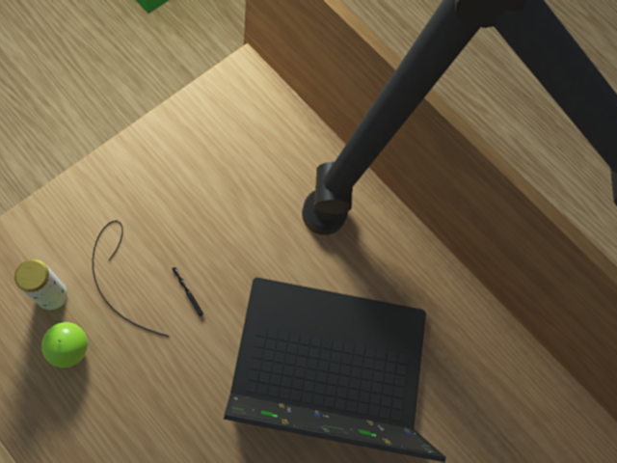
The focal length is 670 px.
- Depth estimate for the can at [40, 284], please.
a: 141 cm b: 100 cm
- b
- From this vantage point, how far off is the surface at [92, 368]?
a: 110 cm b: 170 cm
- a
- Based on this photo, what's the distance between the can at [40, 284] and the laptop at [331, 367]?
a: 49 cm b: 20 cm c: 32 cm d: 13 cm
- a
